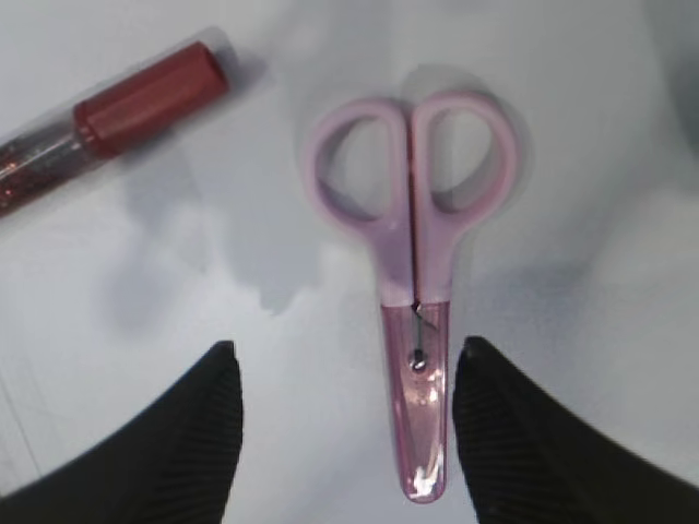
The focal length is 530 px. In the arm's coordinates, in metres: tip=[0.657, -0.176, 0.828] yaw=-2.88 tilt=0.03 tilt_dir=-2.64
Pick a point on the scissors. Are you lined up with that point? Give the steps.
Scissors: pixel (413, 239)
Spot straight below the gripper: (341, 289)
Error right in the picture ≈ 0.019 m
Error up in the picture ≈ 0.014 m
Picture right, in the arm's axes = (cos(yaw), sin(yaw)) = (cos(-2.88), sin(-2.88)) = (-0.966, -0.259)
Picture up, in the arm's axes = (-sin(yaw), cos(yaw)) = (0.259, -0.966)
Move = error right × picture right + error up × picture up = 0.019 × (-0.966, -0.259) + 0.014 × (0.259, -0.966) = (-0.015, -0.018) m
Goal = tip + move = (0.657, -0.176) + (-0.015, -0.018) = (0.642, -0.194) m
Distance to move = √((-0.015)² + (-0.018)²) = 0.023 m
Lined up (within 0.02 m)? 0.023 ≥ 0.02, so no
